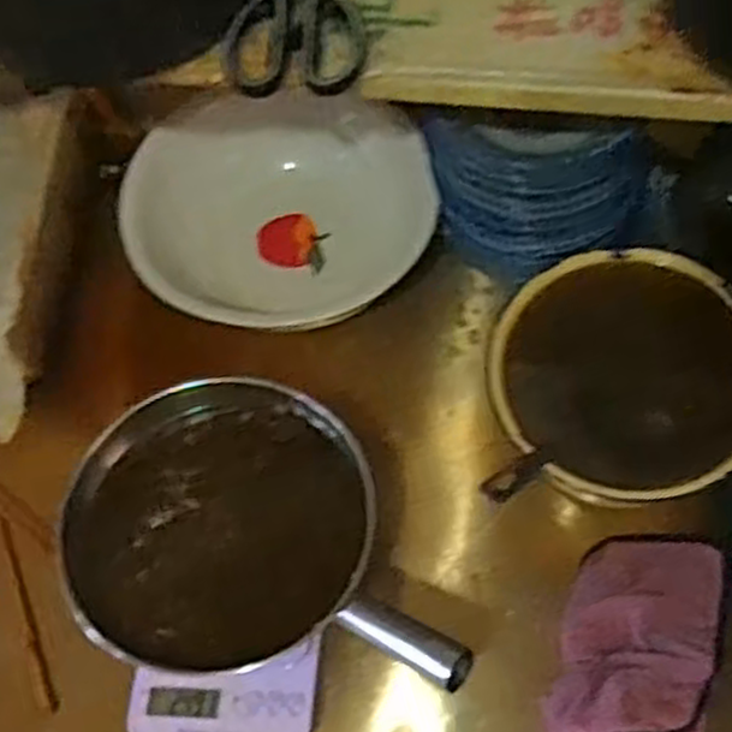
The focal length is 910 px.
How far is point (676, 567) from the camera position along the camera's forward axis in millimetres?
655

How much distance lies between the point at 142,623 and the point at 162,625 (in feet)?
0.045

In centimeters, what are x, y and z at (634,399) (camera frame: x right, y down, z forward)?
(25.0, 3.1, 82.9)

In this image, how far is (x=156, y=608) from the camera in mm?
632

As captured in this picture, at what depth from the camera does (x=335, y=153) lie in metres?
0.826

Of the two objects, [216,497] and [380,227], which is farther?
[380,227]

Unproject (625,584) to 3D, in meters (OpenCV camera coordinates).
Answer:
(0.193, 0.163, 0.647)

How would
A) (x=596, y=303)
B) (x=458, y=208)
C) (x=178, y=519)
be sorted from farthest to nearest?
(x=596, y=303)
(x=458, y=208)
(x=178, y=519)

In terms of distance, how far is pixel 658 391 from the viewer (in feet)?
2.667

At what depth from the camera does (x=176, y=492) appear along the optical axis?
66.9cm

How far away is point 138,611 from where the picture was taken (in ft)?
2.071

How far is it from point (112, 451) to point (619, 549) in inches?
15.08

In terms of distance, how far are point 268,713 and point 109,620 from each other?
13.1 centimetres

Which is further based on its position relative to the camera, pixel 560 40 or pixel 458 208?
pixel 458 208

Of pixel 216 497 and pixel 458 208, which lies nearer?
pixel 216 497

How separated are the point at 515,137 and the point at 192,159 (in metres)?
0.296

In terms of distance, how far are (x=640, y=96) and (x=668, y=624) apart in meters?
0.362

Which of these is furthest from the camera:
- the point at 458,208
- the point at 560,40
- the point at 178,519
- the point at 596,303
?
the point at 596,303

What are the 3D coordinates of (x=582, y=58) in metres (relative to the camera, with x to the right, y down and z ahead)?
(0.135, -0.188, 0.577)

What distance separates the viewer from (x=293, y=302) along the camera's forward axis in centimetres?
85.9

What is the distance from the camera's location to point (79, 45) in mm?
660

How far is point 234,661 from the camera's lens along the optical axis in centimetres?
62.9

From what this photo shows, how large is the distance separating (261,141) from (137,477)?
0.323 metres
